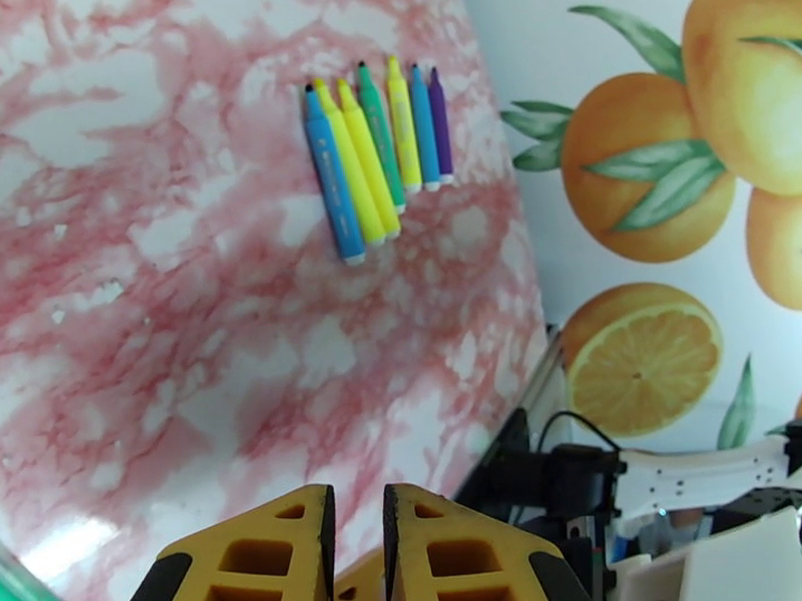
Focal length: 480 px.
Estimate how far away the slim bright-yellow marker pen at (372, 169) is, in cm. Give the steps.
Physical size ≈ 12.2 cm
Edges: (342, 79), (395, 237)
Apparent size = √((395 − 342)² + (237 − 79)²) = 167 px
Distance from the camera = focal length × physical size ÷ apparent size = 480 × 12.2 ÷ 167 = 35.1 cm
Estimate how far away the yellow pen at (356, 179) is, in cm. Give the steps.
Physical size ≈ 12.0 cm
Edges: (323, 82), (378, 245)
Apparent size = √((378 − 323)² + (245 − 82)²) = 172 px
Distance from the camera = focal length × physical size ÷ apparent size = 480 × 12.0 ÷ 172 = 33.5 cm
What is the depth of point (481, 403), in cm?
46.6
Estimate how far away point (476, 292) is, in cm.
47.3
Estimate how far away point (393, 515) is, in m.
0.076
